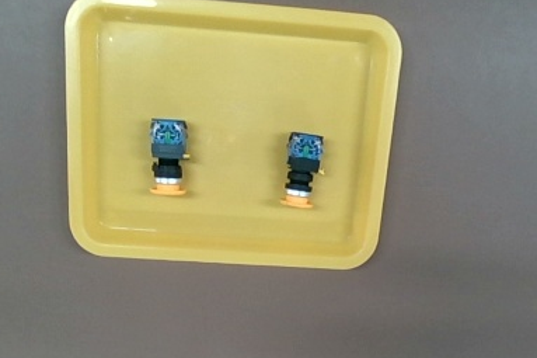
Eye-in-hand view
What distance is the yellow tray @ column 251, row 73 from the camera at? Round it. 22 inches
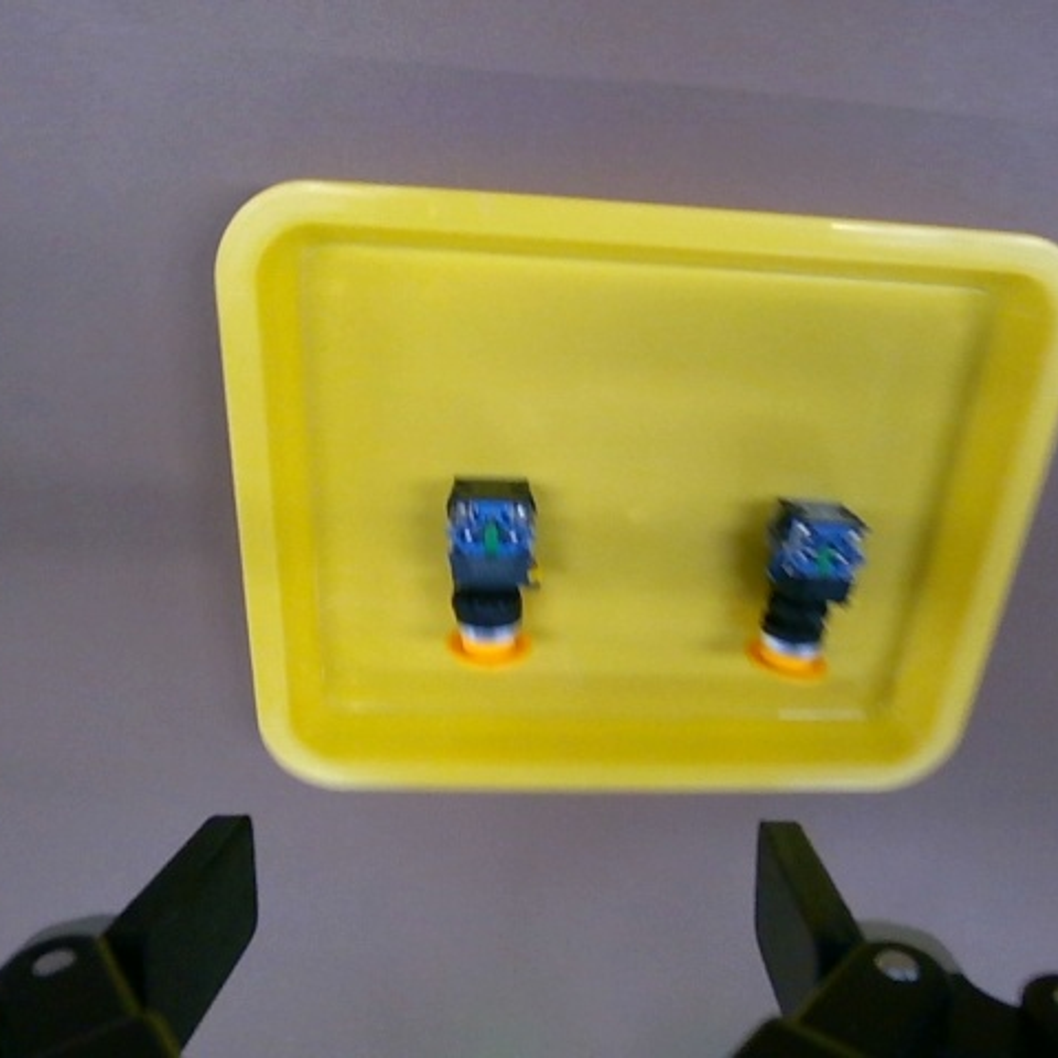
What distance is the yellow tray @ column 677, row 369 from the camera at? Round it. 14 inches
